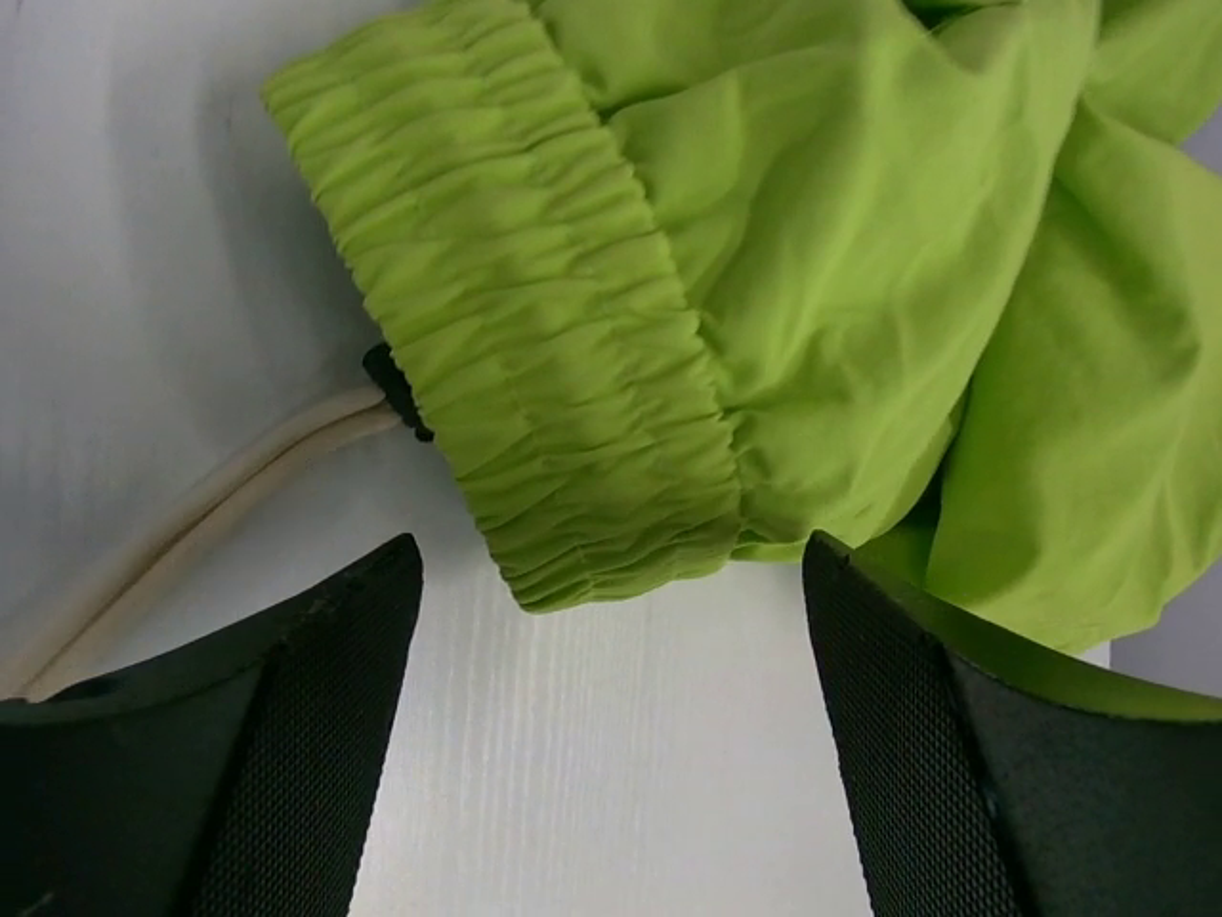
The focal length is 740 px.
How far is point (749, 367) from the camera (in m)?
0.132
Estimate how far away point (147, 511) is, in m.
0.131
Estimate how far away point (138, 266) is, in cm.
13.0
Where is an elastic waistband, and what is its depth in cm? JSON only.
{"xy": [535, 327], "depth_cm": 12.4}
